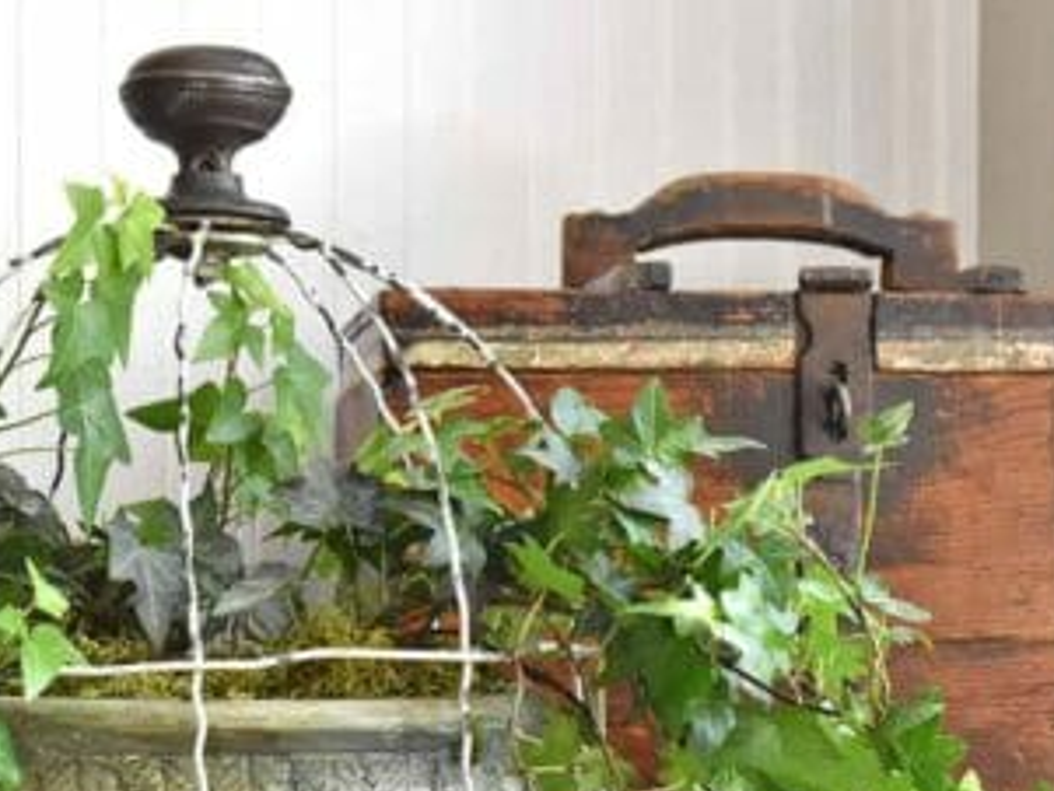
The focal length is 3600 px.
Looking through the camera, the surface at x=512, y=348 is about 1.51 m away.
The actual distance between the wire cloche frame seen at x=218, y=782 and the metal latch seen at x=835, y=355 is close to 0.43 m.
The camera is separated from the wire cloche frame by 1.22 m.
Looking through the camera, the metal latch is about 1.53 m away.
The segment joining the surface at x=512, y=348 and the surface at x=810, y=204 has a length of 0.21 m.
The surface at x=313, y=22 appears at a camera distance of 1.82 m.
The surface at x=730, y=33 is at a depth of 2.00 m.
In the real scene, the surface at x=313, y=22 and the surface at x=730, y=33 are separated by 0.29 m, point to point.
